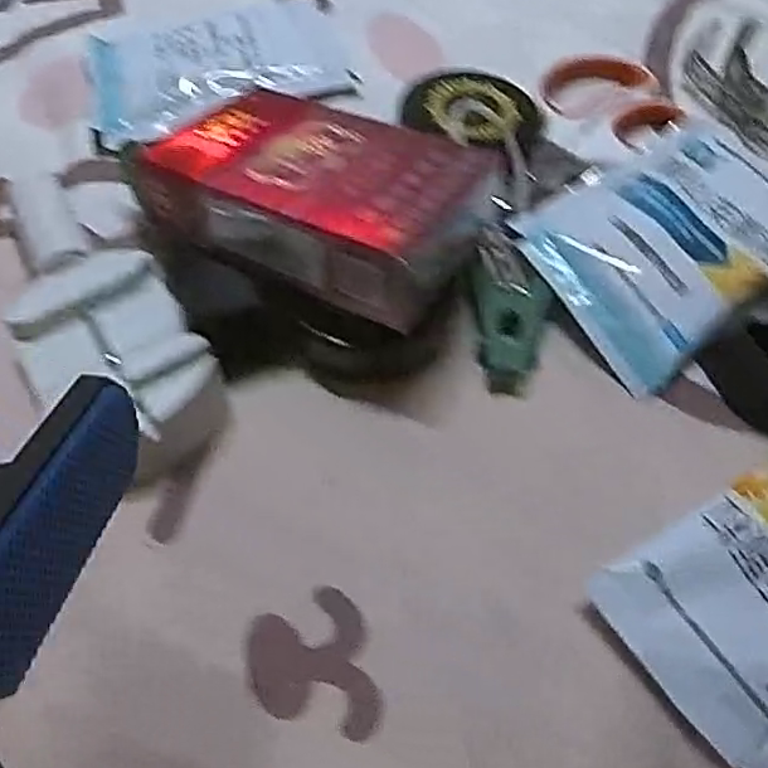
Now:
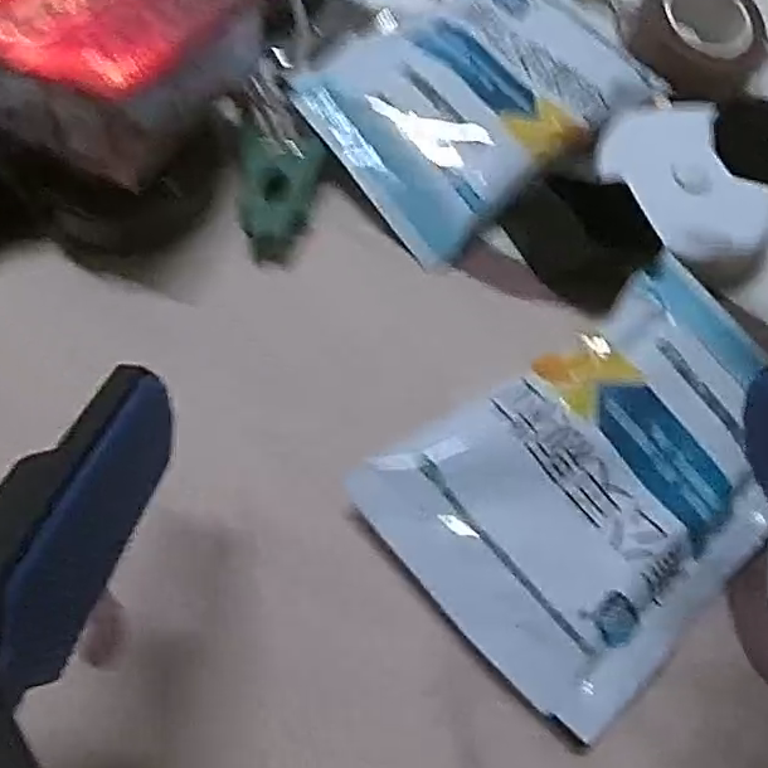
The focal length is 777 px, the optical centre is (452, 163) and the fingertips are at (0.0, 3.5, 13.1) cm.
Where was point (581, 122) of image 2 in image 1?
[766, 270]
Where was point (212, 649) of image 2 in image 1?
[456, 721]
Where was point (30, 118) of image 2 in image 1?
[291, 259]
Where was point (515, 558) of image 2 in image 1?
[717, 643]
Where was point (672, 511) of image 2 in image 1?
out of view
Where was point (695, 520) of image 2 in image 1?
out of view
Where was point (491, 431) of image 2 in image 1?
[702, 540]
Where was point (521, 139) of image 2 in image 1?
[717, 285]
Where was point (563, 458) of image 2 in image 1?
[757, 562]
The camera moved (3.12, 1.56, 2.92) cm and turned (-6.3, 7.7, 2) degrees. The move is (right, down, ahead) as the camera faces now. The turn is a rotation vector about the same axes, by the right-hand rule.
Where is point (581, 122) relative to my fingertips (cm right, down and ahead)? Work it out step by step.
Same point in image 1: (766, 270)
Lens distortion: too large to triangulate
Depth by eye ≈ 20.3 cm
Right of the camera = (x - centre x) * depth / focal length = (581 - 452) * 20.3 / 777 = 3.4 cm
Down from the camera = (y - centre y) * depth / focal length = (122 - 163) * 20.3 / 777 = -1.1 cm
From the fingertips = (right, down, depth) - fingertips = (3.4, -1.1, 20.3) - (0.0, 3.5, 13.1) = (3.4, -4.6, 7.2) cm
Is that point where the fingertips would close? no
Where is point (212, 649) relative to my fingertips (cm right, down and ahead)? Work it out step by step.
Same point in image 1: (456, 721)
Lens distortion: too large to triangulate
Depth by eye ≈ 11.8 cm
Right of the camera ≈ -4.4 cm
Down from the camera ≈ 9.0 cm
From the fingertips = (right, down, depth) - fingertips = (-4.4, 9.0, 11.8) - (0.0, 3.5, 13.1) = (-4.4, 5.5, -1.3) cm
Is that point where the fingertips would close? no
